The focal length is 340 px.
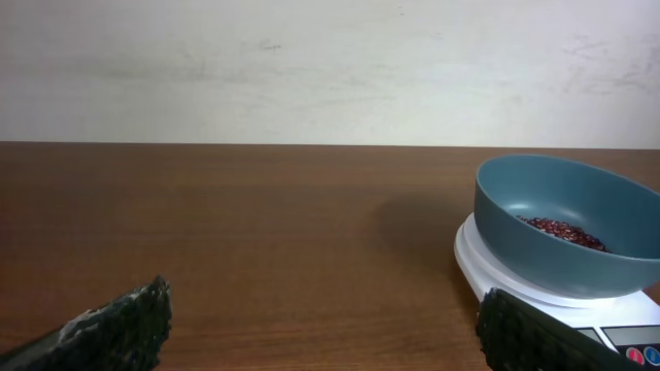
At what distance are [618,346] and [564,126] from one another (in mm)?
514

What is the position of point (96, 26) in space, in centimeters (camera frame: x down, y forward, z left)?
(-24.5, 50.7, 35.9)

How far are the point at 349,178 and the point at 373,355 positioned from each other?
295 millimetres

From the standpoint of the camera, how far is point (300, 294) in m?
0.319

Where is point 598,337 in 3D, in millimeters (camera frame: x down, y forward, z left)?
(121, 265, -214)

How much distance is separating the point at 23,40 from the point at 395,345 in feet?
2.216

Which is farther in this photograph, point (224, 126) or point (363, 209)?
point (224, 126)

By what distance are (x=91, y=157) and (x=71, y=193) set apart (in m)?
0.117

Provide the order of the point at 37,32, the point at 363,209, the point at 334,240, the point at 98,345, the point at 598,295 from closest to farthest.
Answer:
the point at 98,345, the point at 598,295, the point at 334,240, the point at 363,209, the point at 37,32

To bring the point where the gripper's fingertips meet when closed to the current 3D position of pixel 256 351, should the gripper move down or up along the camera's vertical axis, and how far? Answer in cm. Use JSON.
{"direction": "down", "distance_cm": 9.8}

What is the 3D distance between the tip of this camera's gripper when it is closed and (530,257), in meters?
0.233

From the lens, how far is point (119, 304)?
3.00 inches

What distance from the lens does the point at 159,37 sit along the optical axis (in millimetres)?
521

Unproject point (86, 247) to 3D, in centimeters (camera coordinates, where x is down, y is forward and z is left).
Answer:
(6.7, 35.9, 26.5)

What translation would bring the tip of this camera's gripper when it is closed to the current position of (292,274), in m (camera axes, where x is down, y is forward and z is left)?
(0.056, 0.244, 0.038)

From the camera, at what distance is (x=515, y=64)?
1.913ft

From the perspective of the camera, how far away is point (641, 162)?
63.3cm

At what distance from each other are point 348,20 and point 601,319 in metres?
0.495

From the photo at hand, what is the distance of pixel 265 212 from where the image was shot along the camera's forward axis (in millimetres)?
432

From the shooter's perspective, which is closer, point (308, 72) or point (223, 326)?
point (223, 326)

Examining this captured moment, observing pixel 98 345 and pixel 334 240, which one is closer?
pixel 98 345

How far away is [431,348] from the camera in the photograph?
27.4 cm

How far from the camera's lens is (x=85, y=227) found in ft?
1.281

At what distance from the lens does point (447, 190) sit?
50.5 centimetres

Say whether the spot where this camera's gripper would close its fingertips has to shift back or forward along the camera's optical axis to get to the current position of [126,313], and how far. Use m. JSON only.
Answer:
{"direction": "back", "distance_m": 0.020}

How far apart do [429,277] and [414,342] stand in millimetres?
82

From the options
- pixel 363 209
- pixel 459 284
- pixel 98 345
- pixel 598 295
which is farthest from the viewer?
pixel 363 209
